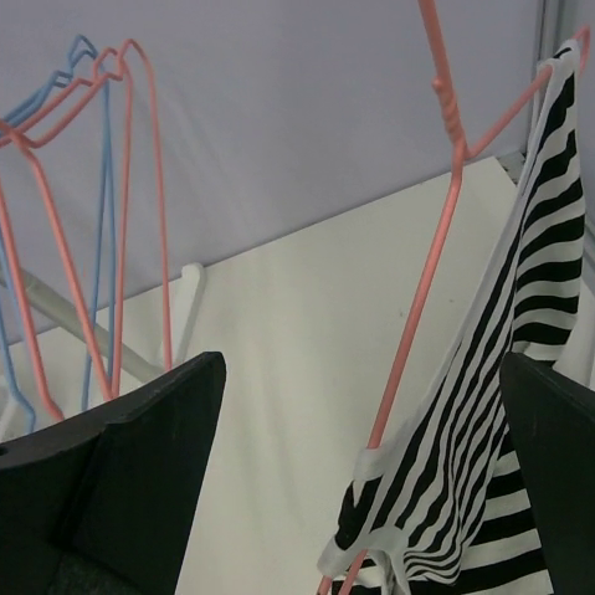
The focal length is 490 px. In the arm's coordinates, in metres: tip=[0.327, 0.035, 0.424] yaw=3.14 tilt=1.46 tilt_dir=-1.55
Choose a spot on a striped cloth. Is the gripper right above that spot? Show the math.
Striped cloth: at (437, 504)
Spot straight below the gripper: (405, 445)
Error right in the picture ~ 0.002 m
Error up in the picture ~ -0.007 m
Picture right, in the arm's axes = (cos(yaw), sin(yaw)) = (cos(3.14), sin(3.14)) = (-1.000, 0.002)
Picture up, in the arm's axes = (-sin(yaw), cos(yaw)) = (-0.002, -1.000)
Move = error right * picture right + error up * picture up = 0.002 * (-1.000, 0.002) + (-0.007) * (-0.002, -1.000) = (-0.002, 0.007) m
Target = tip + move = (0.327, 0.035) + (-0.002, 0.007) = (0.325, 0.042) m
Length of the move = sqrt((-0.002)**2 + 0.007**2) = 0.007 m
Lined up (within 0.02 m)? 0.007 < 0.02, so yes
